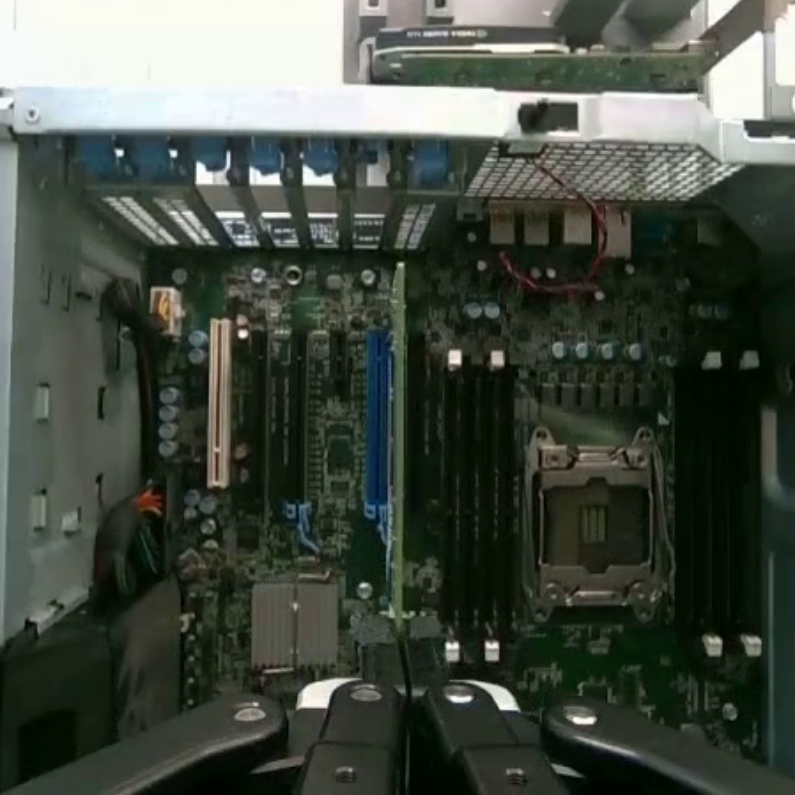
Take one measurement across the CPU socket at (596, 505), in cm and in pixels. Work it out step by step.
Actual size ~ 8.4 cm
Edge pixels: (595, 605), (598, 446)
Size in the image = sqrt((598 - 595)**2 + (605 - 446)**2) = 159 px
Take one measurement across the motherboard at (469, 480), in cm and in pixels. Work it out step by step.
Actual size ~ 31.1 cm
Edge pixels: (168, 483), (754, 479)
Size in the image = sqrt((754 - 168)**2 + (483 - 479)**2) = 586 px
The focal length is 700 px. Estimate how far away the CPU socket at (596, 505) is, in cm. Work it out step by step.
Distance = focal length * actual size / size in the image = 700 * 8.4 / 159 = 37.0 cm
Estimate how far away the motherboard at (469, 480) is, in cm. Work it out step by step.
Distance = focal length * actual size / size in the image = 700 * 31.1 / 586 = 37.2 cm
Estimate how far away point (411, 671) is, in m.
0.114
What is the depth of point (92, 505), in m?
0.299
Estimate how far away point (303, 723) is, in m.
0.096
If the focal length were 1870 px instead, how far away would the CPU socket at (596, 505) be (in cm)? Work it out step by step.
Distance = focal length * actual size / size in the image = 1870 * 8.4 / 159 = 98.8 cm
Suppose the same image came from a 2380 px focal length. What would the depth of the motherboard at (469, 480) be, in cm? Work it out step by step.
Distance = focal length * actual size / size in the image = 2380 * 31.1 / 586 = 126.3 cm
